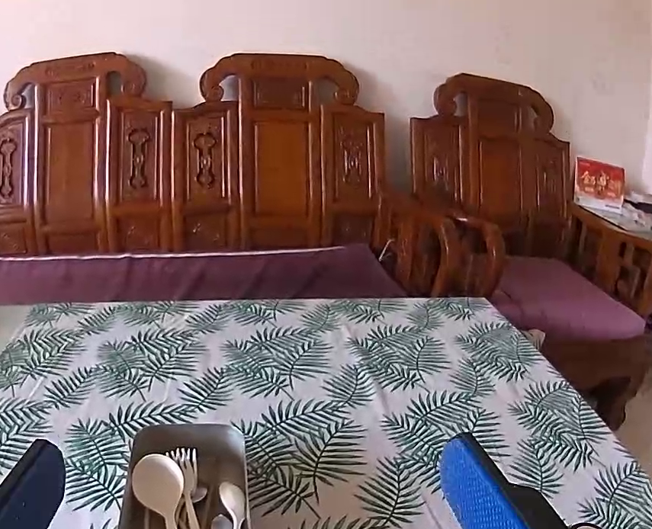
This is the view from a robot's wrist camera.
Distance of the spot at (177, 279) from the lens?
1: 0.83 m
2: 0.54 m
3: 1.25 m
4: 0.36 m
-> 3
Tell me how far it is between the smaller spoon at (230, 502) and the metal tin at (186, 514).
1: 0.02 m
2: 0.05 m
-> 2
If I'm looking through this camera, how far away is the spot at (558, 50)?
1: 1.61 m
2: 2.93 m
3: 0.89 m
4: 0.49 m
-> 1
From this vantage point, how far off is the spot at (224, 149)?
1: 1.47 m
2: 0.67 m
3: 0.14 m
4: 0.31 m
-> 1
